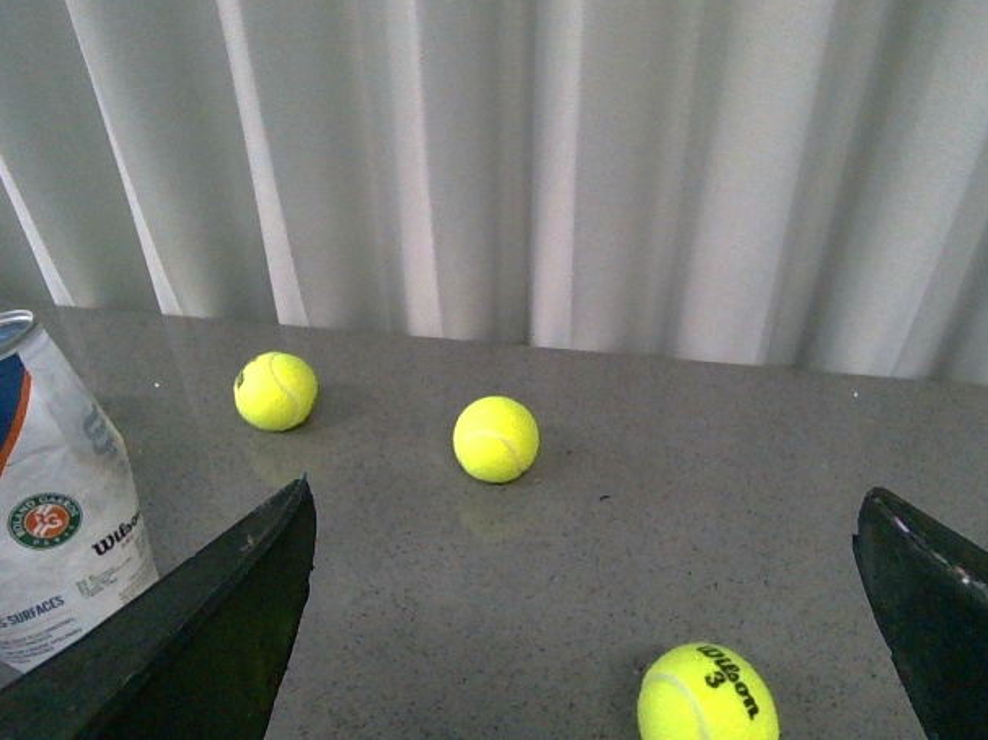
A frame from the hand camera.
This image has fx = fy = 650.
[INFO] depth of the can at (74,540): 28.0 cm
[INFO] fingertip line-up move for the can at (74,540): 20.4 cm to the left / 14.0 cm down
